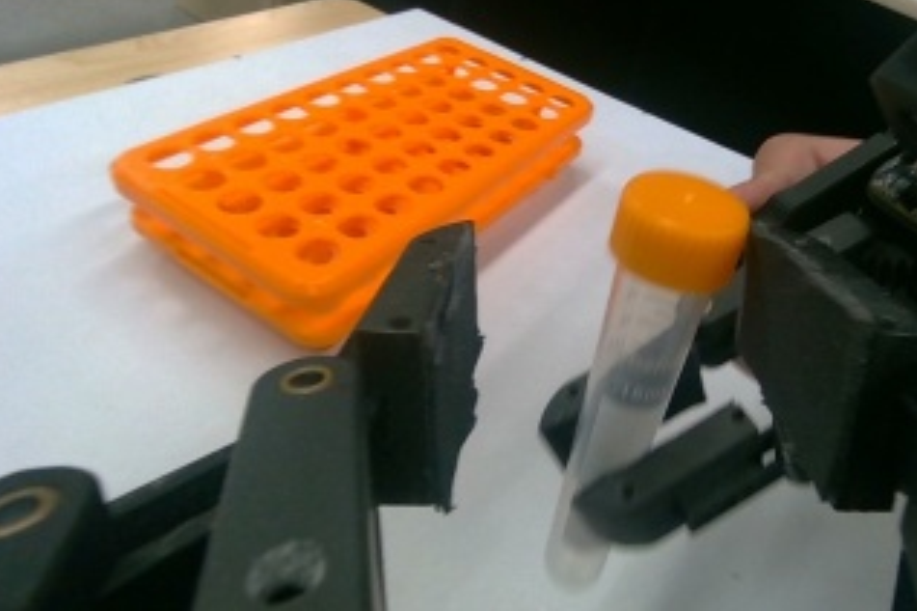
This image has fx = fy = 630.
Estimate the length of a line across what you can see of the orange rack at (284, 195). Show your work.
Physical size ≈ 23.5 cm
Edge pixels: (182, 265), (589, 114)
Size in pixels = √((589 - 182)² + (265 - 114)²) = 434 px
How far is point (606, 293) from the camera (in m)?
0.34
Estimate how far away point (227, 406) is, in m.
0.24
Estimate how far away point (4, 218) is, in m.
0.29
